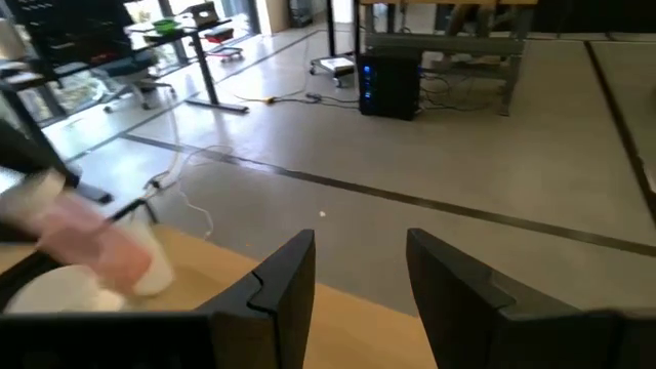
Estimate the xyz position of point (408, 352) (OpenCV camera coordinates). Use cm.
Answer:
(5.2, 11.7, 23.1)

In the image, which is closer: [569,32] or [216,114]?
[216,114]

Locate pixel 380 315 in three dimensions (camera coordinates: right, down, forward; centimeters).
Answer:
(3.6, 10.1, 25.6)

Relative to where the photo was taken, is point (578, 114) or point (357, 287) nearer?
point (357, 287)

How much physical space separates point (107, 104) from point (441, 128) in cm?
318.7

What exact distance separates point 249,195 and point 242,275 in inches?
70.31

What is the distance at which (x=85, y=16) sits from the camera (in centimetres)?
173.8

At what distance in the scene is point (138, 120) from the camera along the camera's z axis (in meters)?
2.98

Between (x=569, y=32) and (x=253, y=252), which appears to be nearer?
(x=253, y=252)

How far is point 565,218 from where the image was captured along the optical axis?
1695 mm

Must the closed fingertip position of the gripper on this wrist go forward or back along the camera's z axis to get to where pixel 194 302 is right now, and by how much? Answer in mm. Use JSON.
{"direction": "forward", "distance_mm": 162}

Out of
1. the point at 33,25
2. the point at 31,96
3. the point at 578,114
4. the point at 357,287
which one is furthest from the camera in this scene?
the point at 31,96

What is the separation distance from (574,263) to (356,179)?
46.58 inches

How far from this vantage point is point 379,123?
2656mm

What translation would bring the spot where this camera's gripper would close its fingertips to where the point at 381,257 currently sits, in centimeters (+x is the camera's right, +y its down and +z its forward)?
(21.2, 32.6, 145.5)

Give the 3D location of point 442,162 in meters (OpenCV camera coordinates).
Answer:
(0.704, -0.145, 2.169)

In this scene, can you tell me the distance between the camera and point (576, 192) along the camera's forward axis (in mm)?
1861

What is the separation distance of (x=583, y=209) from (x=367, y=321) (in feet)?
6.49

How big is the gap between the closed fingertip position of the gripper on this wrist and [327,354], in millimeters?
160

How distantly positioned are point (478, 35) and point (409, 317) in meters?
2.91

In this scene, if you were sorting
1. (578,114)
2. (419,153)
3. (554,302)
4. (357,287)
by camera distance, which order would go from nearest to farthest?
1. (554,302)
2. (357,287)
3. (419,153)
4. (578,114)

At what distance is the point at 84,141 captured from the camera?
2711 millimetres

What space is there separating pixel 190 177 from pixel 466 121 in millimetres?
2091

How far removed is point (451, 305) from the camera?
7.5 centimetres

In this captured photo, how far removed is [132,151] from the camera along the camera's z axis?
2546mm

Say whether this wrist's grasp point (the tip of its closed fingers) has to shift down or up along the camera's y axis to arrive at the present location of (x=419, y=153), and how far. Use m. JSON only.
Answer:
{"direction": "up", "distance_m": 0.234}

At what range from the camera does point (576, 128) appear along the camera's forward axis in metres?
2.42
